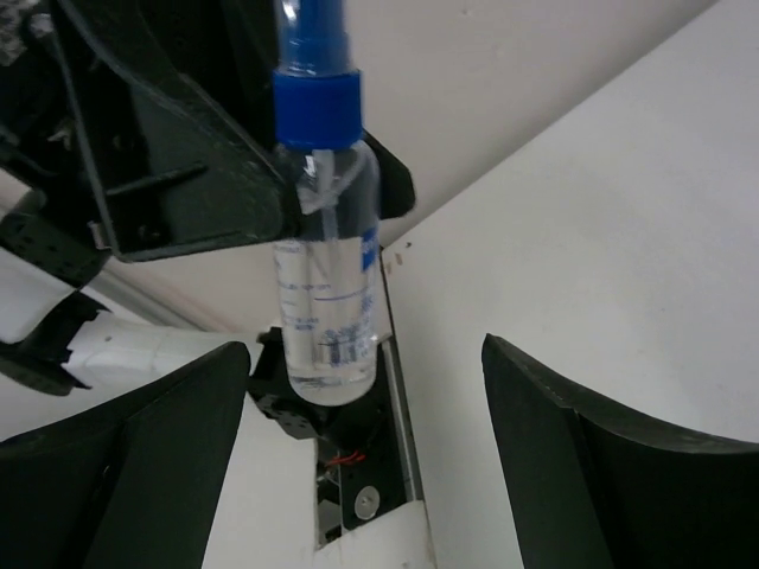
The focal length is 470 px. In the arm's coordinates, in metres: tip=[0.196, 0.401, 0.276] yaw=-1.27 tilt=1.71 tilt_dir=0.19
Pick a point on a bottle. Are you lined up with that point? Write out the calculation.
Bottle: pixel (327, 275)
Going straight down, the gripper lands at: (365, 348)
Gap right in the picture ≈ 0.011 m (as if seen from straight overhead; perspective puts the point's pixel left of the landing spot)
Gap up in the picture ≈ 0.000 m
Picture right, in the arm's axes = (cos(yaw), sin(yaw)) = (cos(-1.27), sin(-1.27)) = (0.296, -0.955)
Picture up, in the arm's axes = (-sin(yaw), cos(yaw)) = (0.955, 0.296)
Move = gap right · picture right + gap up · picture up = 0.011 · (0.296, -0.955) + 0.000 · (0.955, 0.296) = (0.003, -0.011) m
New position = tip + move = (0.196, 0.401) + (0.003, -0.011) = (0.199, 0.390) m
Length of the move = √(0.003² + (-0.011)²) = 0.011 m
Lined up (within 0.02 m)? 0.011 < 0.02, so yes
